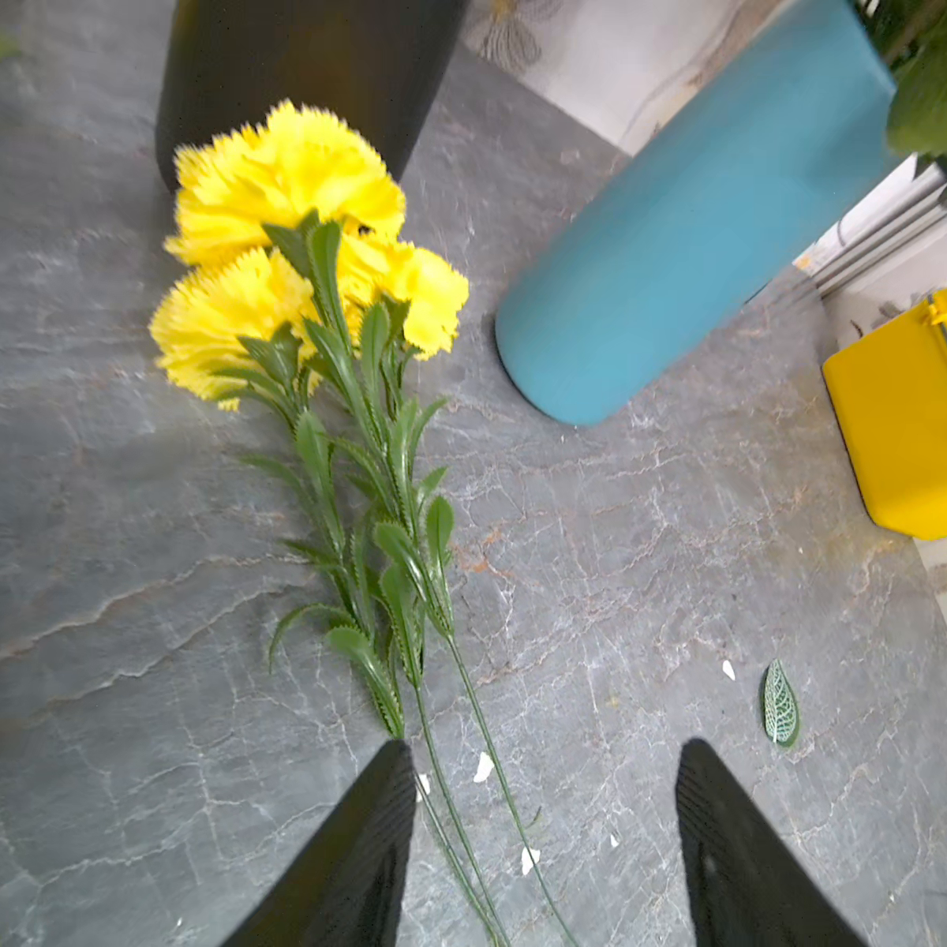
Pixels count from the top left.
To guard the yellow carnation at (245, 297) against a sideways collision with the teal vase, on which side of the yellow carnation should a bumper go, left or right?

right

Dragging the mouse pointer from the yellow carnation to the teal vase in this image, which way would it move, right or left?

right

